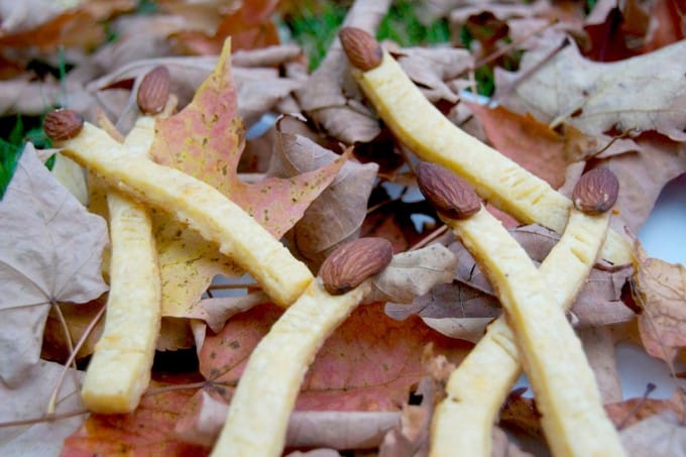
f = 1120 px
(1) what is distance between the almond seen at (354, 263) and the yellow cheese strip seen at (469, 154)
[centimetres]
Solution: 6.7
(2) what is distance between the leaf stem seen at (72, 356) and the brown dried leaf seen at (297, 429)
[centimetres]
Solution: 7.1
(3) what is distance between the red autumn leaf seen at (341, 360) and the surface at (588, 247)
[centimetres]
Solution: 7.9
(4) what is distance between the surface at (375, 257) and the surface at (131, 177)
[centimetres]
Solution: 8.1
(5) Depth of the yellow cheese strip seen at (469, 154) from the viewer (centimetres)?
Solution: 36.0
